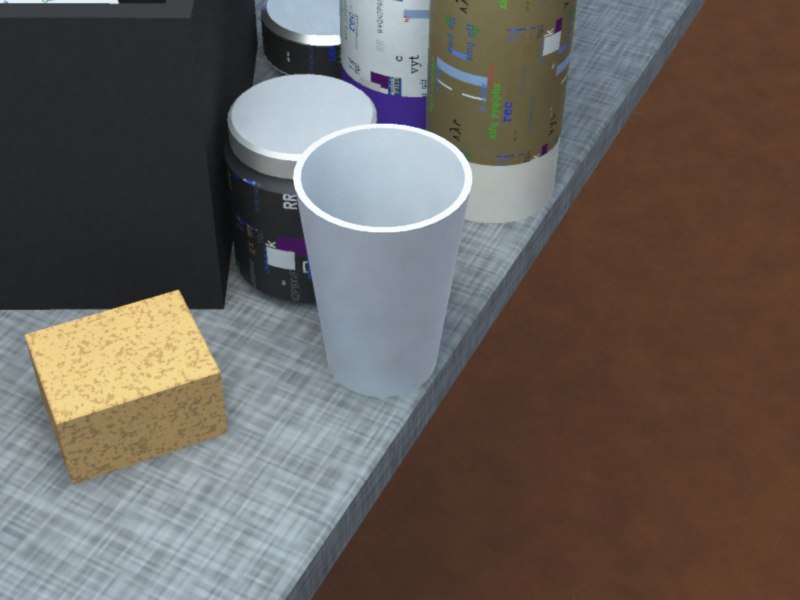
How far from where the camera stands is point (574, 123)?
2.506 feet

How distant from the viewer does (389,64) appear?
2.295 ft

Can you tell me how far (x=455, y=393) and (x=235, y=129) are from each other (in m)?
1.265

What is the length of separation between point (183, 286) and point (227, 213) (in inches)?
2.00

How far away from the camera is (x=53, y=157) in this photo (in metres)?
0.569

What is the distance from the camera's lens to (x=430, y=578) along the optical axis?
158.6 centimetres

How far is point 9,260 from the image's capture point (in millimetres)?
611

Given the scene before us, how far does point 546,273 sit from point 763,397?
0.405 meters

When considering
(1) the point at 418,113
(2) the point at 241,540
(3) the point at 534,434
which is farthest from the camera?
(3) the point at 534,434

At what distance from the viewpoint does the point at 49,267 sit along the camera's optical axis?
24.20 inches

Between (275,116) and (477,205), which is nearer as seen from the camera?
(275,116)

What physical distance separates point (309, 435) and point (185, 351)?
71 mm

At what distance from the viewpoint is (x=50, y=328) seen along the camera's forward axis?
1.848 ft

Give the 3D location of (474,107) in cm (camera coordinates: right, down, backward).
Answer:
(3.9, -10.1, -64.1)

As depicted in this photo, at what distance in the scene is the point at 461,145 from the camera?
0.661 metres

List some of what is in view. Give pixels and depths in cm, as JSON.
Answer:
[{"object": "cup", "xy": [380, 267], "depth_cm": 52.3}]

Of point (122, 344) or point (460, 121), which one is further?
point (460, 121)

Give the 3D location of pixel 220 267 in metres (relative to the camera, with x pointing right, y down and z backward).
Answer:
(-0.091, -0.016, -0.621)
